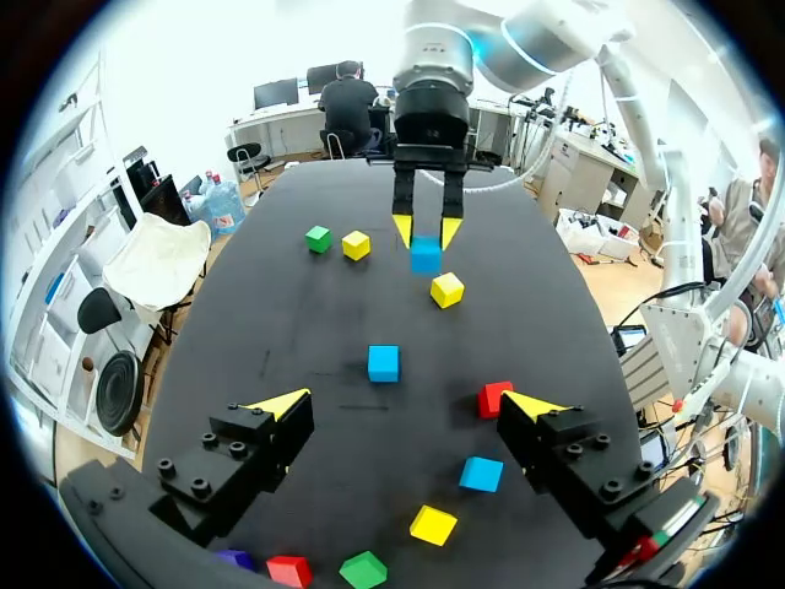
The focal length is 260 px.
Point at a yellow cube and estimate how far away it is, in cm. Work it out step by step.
Pixel: (445, 287)
Edge pixels: (432, 297), (461, 282)
Apparent size = √((461 - 432)² + (297 - 282)²) = 33 px
Real size ≈ 4.3 cm
Depth = focal length × real size / apparent size = 260 × 4.3 / 33 = 33.9 cm
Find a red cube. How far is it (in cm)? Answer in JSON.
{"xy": [492, 392], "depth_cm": 23.8}
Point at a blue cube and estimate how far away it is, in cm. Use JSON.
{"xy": [481, 475], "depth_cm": 18.6}
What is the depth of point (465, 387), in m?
0.273
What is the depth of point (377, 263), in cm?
39.0
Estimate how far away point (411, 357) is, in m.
0.294
